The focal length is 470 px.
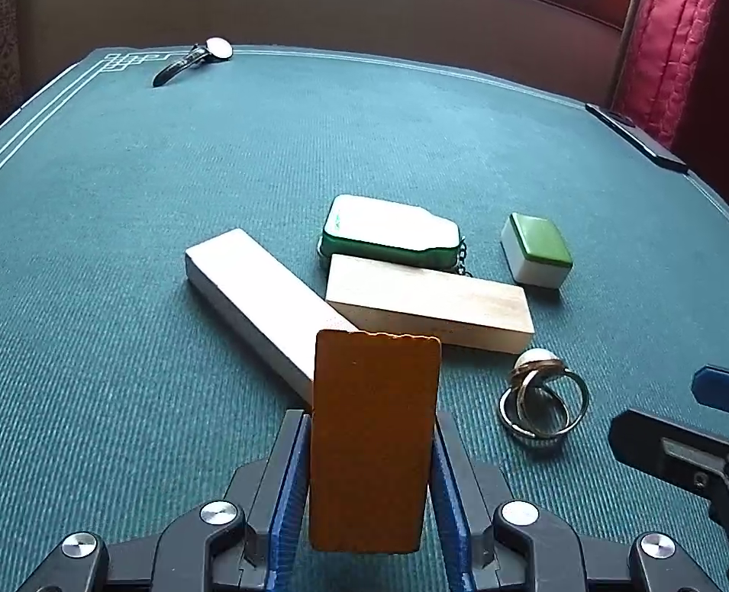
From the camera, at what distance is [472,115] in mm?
421

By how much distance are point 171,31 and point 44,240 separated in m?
0.568

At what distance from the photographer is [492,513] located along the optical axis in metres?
0.081

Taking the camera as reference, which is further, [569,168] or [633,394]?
[569,168]

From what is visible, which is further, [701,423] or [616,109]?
[616,109]

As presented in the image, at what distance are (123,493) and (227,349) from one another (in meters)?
0.070

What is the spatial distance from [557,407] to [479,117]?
32.7 centimetres

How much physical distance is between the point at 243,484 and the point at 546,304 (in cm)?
18.9

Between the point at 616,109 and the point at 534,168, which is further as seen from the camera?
the point at 616,109

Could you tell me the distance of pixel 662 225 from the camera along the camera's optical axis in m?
0.344

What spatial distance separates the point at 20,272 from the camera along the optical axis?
0.615ft

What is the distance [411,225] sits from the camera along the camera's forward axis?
8.82 inches

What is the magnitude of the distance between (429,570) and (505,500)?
2.50 inches

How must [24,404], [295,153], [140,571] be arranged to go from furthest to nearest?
[295,153]
[24,404]
[140,571]

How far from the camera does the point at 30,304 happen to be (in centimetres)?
17.5

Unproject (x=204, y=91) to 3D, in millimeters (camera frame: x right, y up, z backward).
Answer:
(-142, 182, -375)

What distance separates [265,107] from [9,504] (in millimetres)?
333

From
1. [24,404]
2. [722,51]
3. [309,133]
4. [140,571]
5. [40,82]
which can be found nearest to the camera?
[140,571]

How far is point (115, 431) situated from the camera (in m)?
0.144

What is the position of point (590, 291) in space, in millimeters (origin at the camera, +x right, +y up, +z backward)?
(129, 3, -249)

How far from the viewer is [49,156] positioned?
26.8 cm

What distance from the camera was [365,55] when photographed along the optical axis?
1.731 ft

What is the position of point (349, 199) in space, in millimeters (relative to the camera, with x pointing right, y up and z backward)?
(-7, 48, -234)
